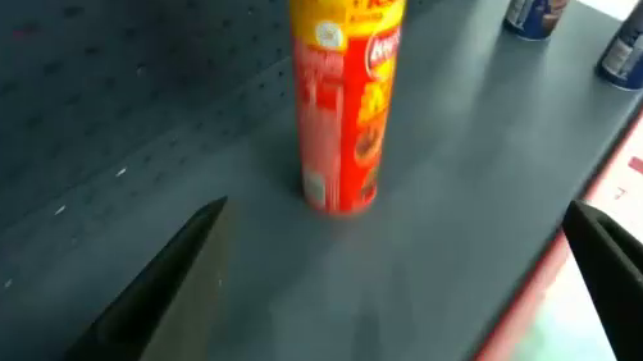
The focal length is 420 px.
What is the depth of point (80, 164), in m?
0.30
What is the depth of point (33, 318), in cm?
30.7
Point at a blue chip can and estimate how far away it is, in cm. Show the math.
Position in the image: (527, 18)
Edges: (505, 17), (560, 17)
Span in pixels = 560 - 505 = 55 px
Real span ~ 6.6 cm
Distance from the camera = focal length * real span / span in pixels = 420 * 6.6 / 55 = 50.4 cm
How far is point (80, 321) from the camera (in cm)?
30.8
